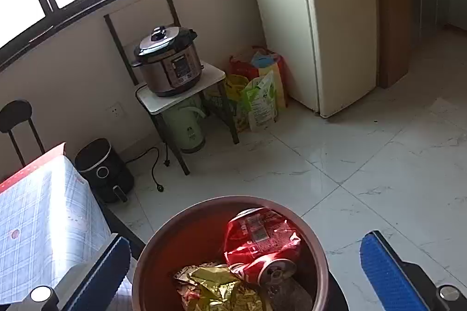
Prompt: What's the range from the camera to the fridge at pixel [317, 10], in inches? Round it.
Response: About 44 inches

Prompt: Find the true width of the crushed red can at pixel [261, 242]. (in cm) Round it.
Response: About 9 centimetres

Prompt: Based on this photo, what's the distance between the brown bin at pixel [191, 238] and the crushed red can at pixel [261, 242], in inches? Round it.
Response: About 5 inches

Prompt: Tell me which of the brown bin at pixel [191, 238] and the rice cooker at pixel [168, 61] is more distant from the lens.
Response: The rice cooker

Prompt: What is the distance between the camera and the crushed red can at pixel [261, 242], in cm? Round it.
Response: About 35 centimetres

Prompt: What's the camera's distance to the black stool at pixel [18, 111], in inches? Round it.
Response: About 39 inches

